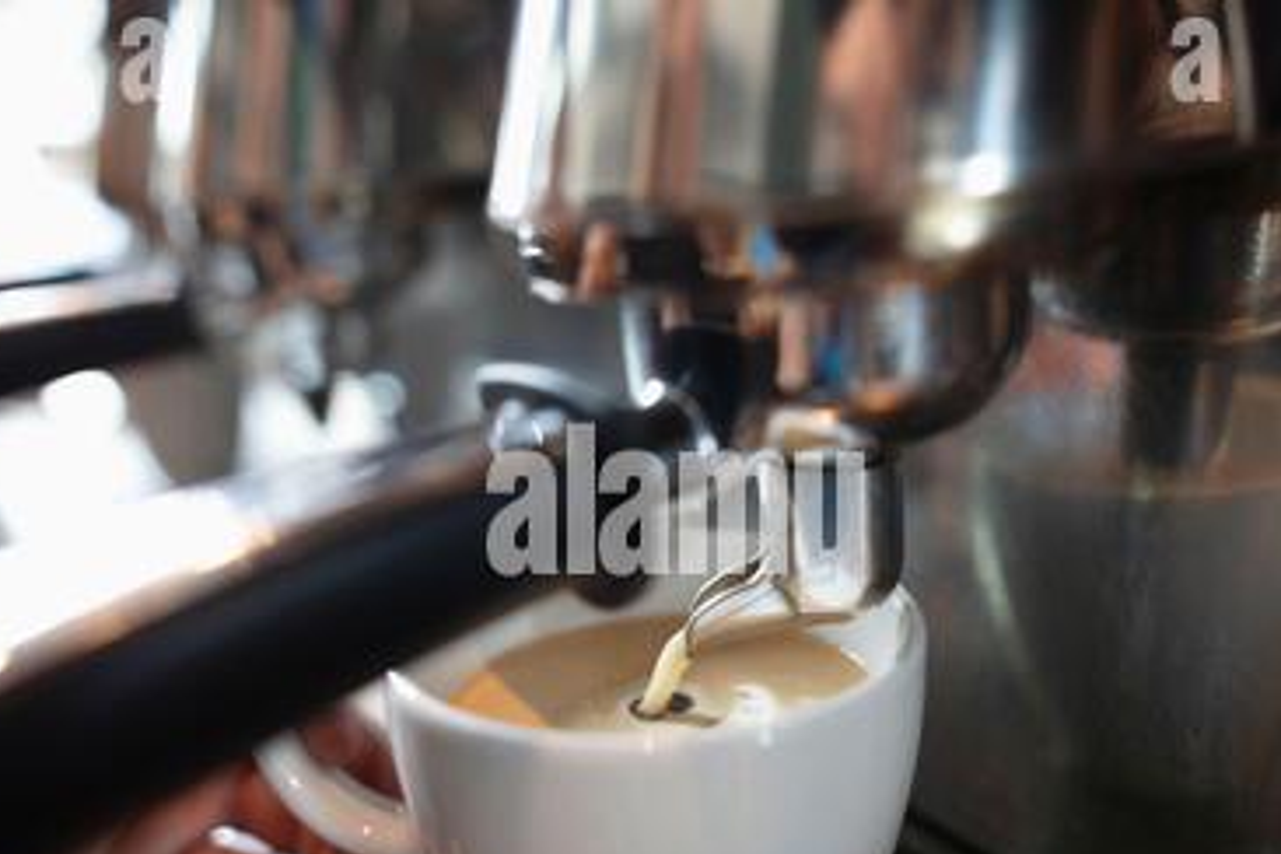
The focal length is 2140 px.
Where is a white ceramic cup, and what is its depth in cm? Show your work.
Position in the image: (649, 841)
Opposite edges: (285, 799), (894, 841)
Apparent size = √((894 - 285)² + (841 - 799)²) = 610 px
Physical size ≈ 9.9 cm
Distance = focal length × physical size / apparent size = 2140 × 9.9 / 610 = 34.7 cm
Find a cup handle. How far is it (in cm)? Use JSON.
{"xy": [341, 806], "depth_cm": 37.9}
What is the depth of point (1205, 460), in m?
0.350
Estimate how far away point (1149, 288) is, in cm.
32.9
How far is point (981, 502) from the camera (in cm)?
38.8
